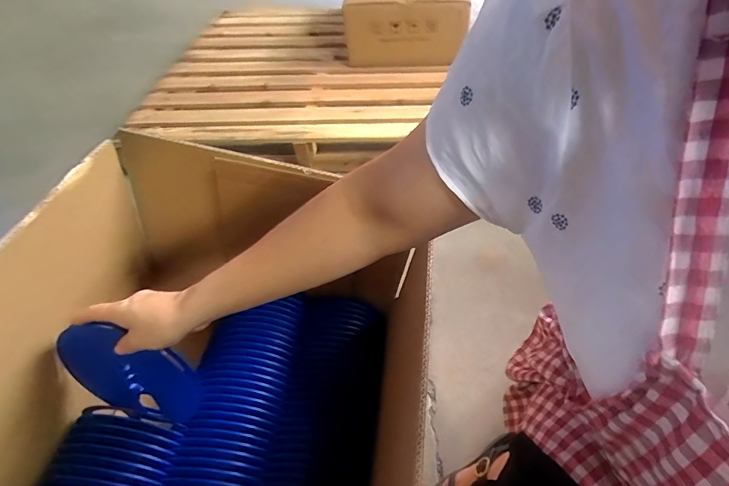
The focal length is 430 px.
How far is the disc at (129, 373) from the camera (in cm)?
52.4
